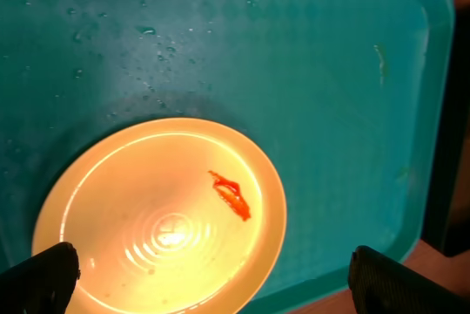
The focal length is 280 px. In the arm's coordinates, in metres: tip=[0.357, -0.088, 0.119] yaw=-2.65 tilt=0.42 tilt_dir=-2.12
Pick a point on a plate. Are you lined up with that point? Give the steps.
Plate: pixel (161, 227)
Where the gripper would land: (152, 165)
Gap right in the picture ≈ 0.005 m
Gap up in the picture ≈ -0.052 m
Picture right, in the arm's axes = (cos(yaw), sin(yaw)) = (cos(-2.65), sin(-2.65)) = (-0.882, -0.472)
Picture up, in the arm's axes = (-sin(yaw), cos(yaw)) = (0.472, -0.882)
Move = gap right × picture right + gap up × picture up = 0.005 × (-0.882, -0.472) + (-0.052) × (0.472, -0.882) = (-0.029, 0.044) m
Goal = tip + move = (0.357, -0.088) + (-0.029, 0.044) = (0.328, -0.044) m
Distance to move = √((-0.029)² + 0.044²) = 0.053 m
Lined up (within 0.02 m)? 0.053 ≥ 0.02, so no
